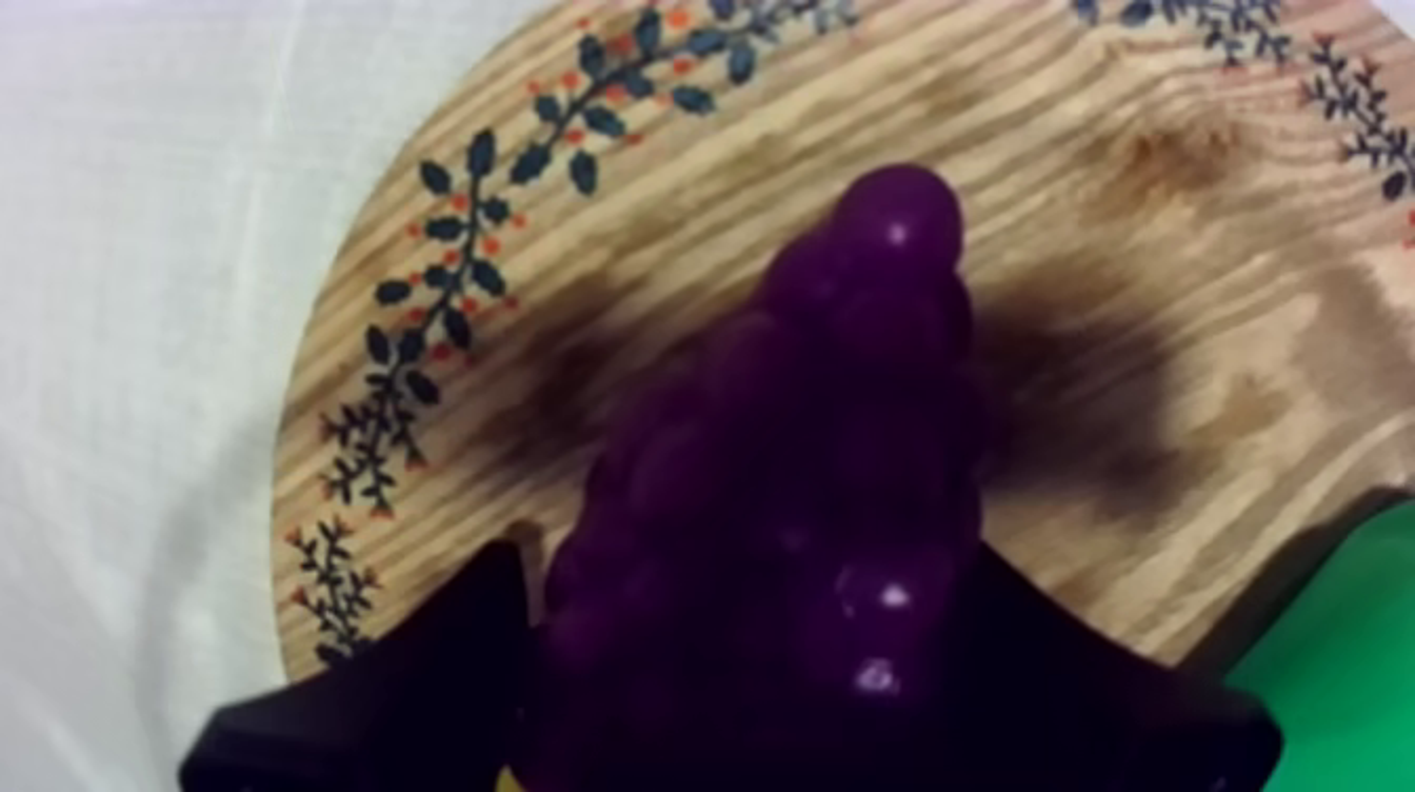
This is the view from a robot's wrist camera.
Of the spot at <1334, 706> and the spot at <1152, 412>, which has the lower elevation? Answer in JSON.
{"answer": "spot at <1152, 412>"}
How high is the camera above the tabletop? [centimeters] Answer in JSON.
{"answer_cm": 15.4}
